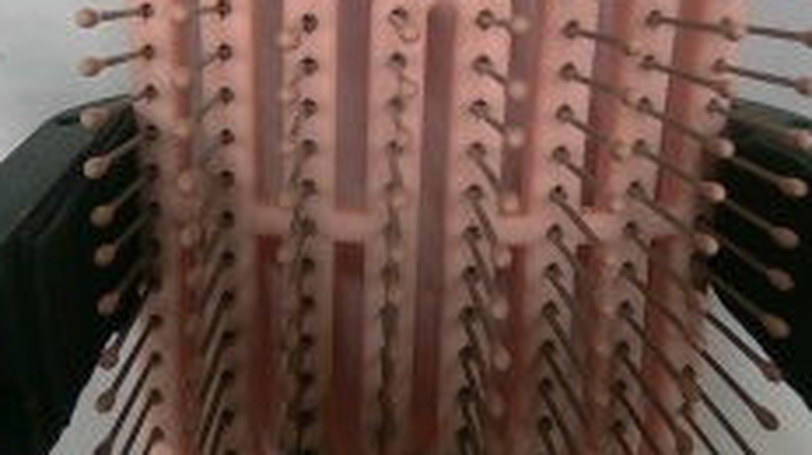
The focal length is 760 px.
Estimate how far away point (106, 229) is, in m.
0.074
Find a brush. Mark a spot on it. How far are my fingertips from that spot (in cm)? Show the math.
Where the fingertips would meet: at (419, 166), depth ~ 11.2 cm
Brush: at (418, 22), depth ~ 7.6 cm
Forward = object depth - fingertip depth = 7.6 - 11.2 = -3.6 cm
Right of the fingertips ~ -0.3 cm
Down from the fingertips ~ -1.6 cm
Distance = sqrt(forward**2 + right**2 + down**2) = sqrt((-3.6)**2 + (-0.3)**2 + (-1.6)**2) = 4.0 cm
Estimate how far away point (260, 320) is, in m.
0.084
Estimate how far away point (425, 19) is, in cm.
7.6
